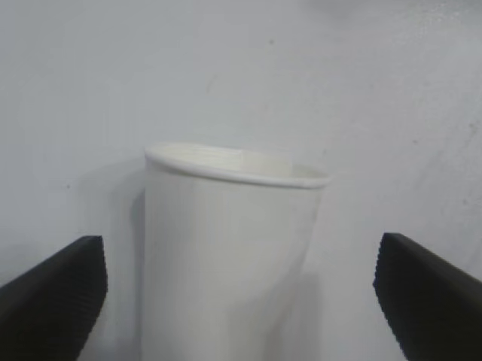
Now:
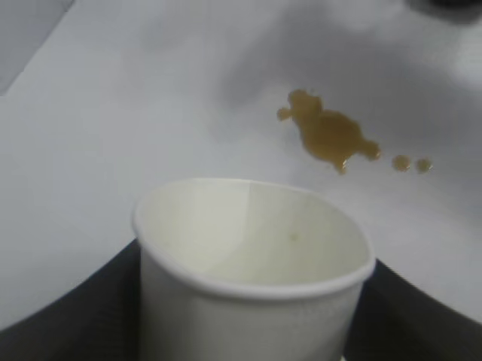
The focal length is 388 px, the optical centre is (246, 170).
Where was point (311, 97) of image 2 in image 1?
out of view
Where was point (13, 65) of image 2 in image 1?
out of view
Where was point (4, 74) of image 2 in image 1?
out of view
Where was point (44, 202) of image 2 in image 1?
out of view
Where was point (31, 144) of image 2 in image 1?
out of view
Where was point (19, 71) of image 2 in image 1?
out of view
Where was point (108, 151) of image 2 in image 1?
out of view
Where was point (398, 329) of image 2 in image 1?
on the gripper
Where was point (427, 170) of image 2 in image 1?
out of view
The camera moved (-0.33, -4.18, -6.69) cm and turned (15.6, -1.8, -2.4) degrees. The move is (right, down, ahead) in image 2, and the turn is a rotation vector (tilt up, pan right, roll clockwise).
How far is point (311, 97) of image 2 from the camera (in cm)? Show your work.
Same point in image 1: out of view, so can't triangulate
Depth ≈ 25.7 cm
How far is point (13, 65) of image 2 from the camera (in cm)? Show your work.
Same point in image 1: out of view, so can't triangulate
Depth ≈ 28.6 cm
